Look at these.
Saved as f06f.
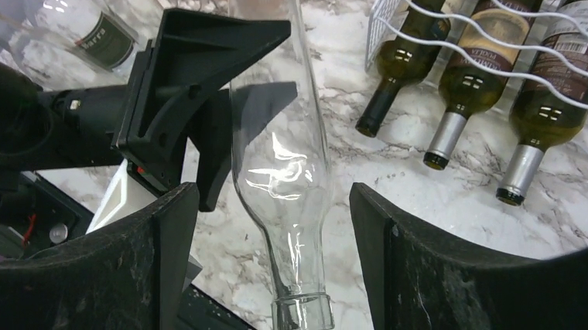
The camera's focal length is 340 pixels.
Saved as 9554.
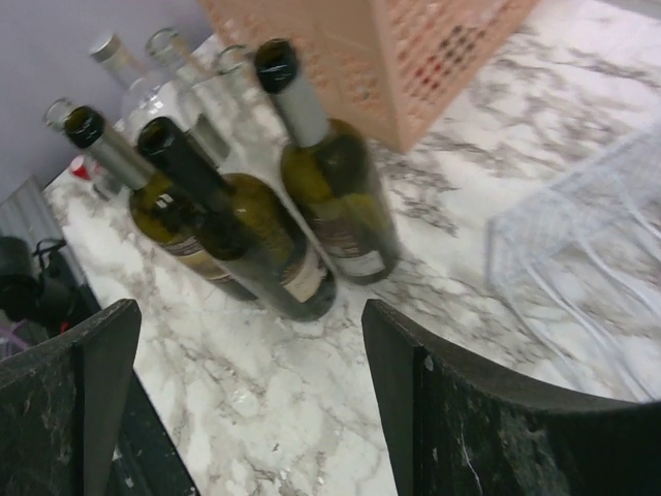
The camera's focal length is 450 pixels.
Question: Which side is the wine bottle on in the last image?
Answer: left

